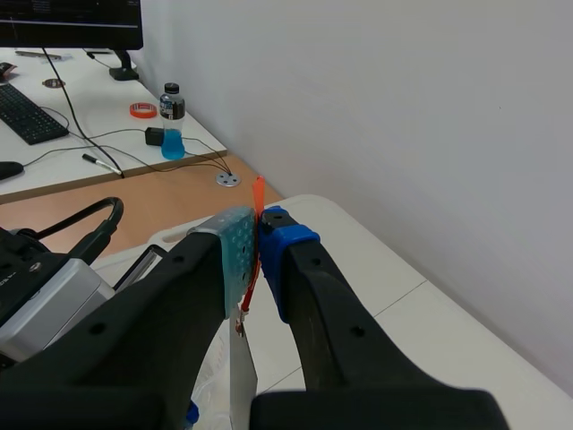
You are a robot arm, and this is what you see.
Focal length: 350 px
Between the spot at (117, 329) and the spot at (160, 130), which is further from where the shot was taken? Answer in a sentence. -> Comparing the spot at (160, 130) with the spot at (117, 329), the object at greater depth is the spot at (160, 130).
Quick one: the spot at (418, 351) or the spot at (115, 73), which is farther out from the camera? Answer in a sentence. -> Between the spot at (115, 73) and the spot at (418, 351), the object deeper in the scene is the spot at (115, 73).
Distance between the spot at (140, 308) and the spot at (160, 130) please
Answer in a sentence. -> The spot at (140, 308) and the spot at (160, 130) are 112.2 centimetres apart.
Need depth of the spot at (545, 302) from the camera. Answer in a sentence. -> The camera sees the spot at (545, 302) at a depth of 57.6 centimetres.
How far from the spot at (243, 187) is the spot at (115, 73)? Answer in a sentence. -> The vector from the spot at (115, 73) to the spot at (243, 187) has a length of 86.9 centimetres.
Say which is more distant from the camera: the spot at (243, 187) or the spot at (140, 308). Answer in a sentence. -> Ranking the spot at (243, 187) and the spot at (140, 308) by depth, the farther comes out as the spot at (243, 187).
